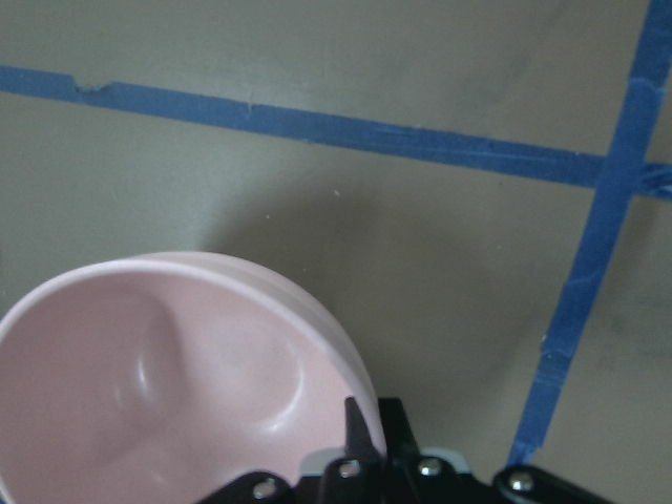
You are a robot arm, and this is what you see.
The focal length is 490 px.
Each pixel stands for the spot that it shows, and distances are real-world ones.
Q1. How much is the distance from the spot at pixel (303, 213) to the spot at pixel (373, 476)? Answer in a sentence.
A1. distance from the spot at pixel (303, 213) to the spot at pixel (373, 476) is roughly 3.6 in

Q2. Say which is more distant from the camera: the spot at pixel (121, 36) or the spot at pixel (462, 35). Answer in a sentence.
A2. Of the spot at pixel (121, 36) and the spot at pixel (462, 35), the one with the larger depth is the spot at pixel (121, 36).

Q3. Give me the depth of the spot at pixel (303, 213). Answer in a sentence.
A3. The estimated depth of the spot at pixel (303, 213) from the camera is 6.8 in.

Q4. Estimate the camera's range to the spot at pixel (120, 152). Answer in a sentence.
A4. Judging by eye, the spot at pixel (120, 152) is 7.2 in from the camera.

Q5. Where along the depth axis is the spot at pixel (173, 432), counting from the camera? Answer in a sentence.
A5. Seen from the camera, the spot at pixel (173, 432) lies at a depth of 7.2 in.

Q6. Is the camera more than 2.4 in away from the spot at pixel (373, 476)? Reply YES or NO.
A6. YES.

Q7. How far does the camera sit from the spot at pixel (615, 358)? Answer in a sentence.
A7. The z-distance from the camera to the spot at pixel (615, 358) is 6.3 in.

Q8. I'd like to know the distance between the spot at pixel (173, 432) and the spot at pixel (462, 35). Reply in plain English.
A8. Straight-line distance, the spot at pixel (173, 432) to the spot at pixel (462, 35): 6.7 in.

